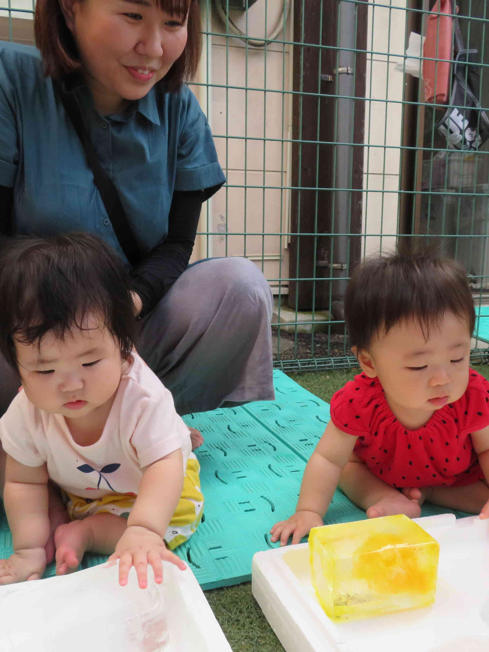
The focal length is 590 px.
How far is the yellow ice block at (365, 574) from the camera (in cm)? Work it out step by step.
Opposite edges: (309, 561), (438, 561)
Actual span ≈ 13.8 cm
Span in pixels = 438 − 309 = 129 px
Depth = focal length × actual span / span in pixels = 590 × 13.8 / 129 = 63.1 cm
